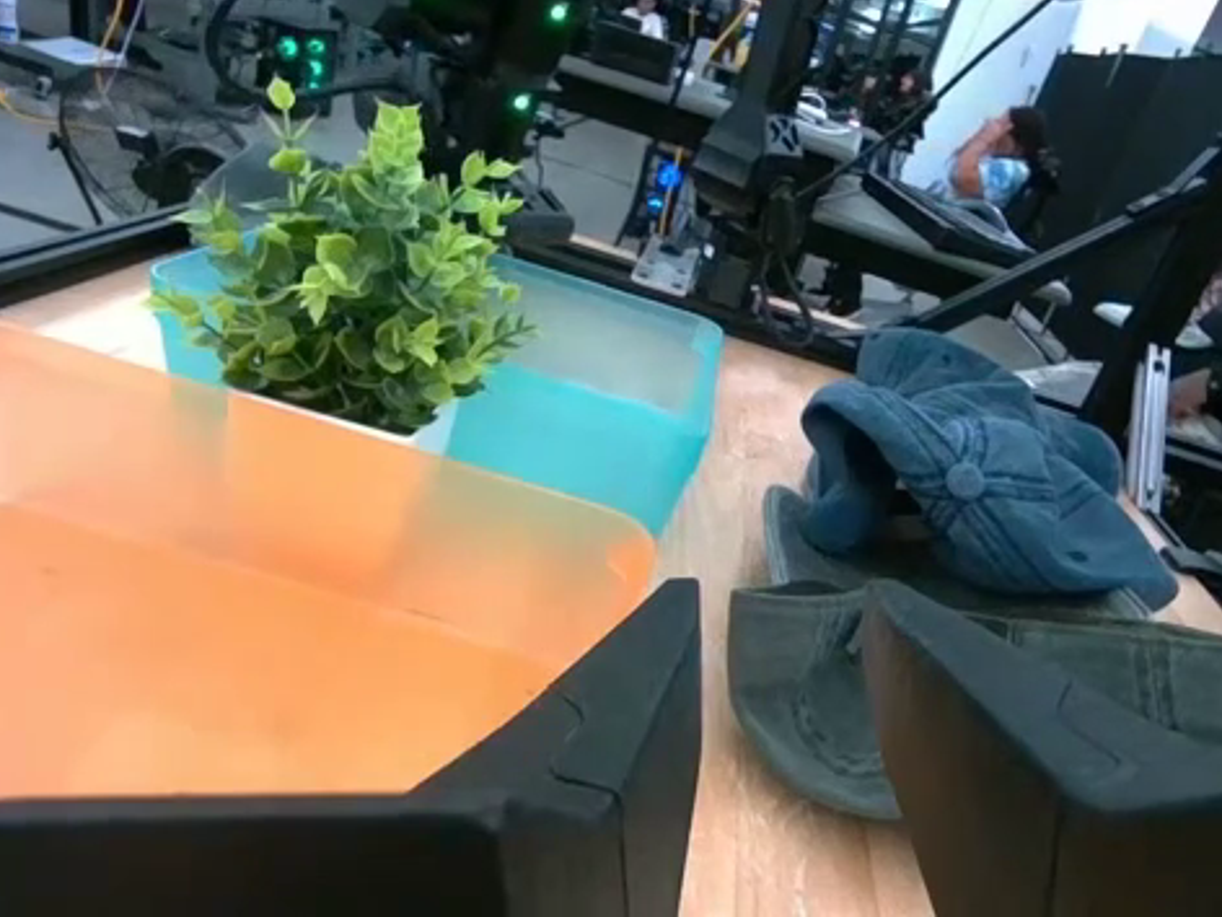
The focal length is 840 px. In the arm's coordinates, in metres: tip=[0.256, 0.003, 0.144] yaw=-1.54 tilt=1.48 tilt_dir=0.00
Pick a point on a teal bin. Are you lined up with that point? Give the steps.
Teal bin: pixel (588, 420)
Spot straight below the gripper: below the image
Error right in the image: about -0.033 m
Error up in the image: about 0.233 m
Image right, in the arm's axes = (cos(yaw), sin(yaw)) = (cos(-1.54), sin(-1.54)) = (0.031, -1.000)
Image up, in the arm's axes = (-sin(yaw), cos(yaw)) = (1.000, 0.031)
Move = error right * image right + error up * image up = -0.033 * (0.031, -1.000) + 0.233 * (1.000, 0.031) = (0.232, 0.040) m
Target = tip + move = (0.256, 0.003) + (0.232, 0.040) = (0.488, 0.043) m
Length of the move = sqrt(0.232^2 + 0.040^2) = 0.235 m
Lined up (within 0.02 m)? 0.235 >= 0.02, so no
